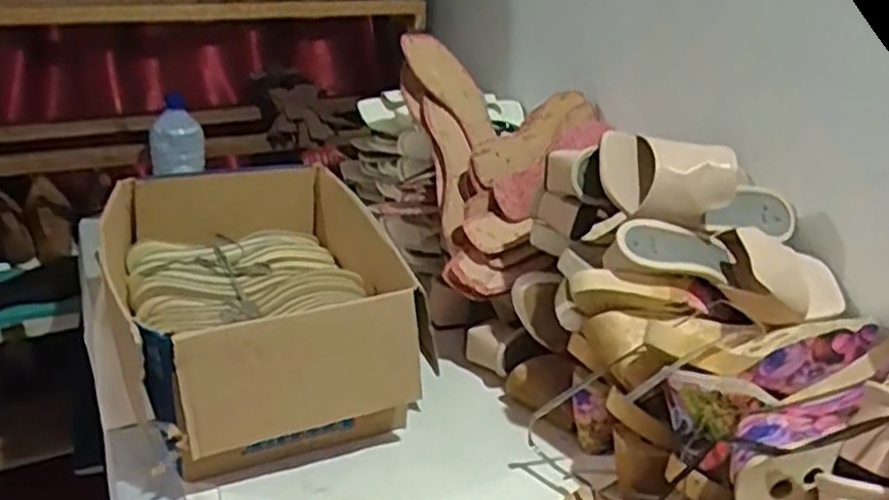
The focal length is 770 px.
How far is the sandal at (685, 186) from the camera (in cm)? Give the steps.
Opposite edges: (600, 181), (794, 210)
Real size ≈ 19.7 cm
Size in pixels = √((794 - 600)² + (210 - 181)²) = 196 px
Depth = focal length · real size / size in pixels = 770 · 19.7 / 196 = 77.4 cm
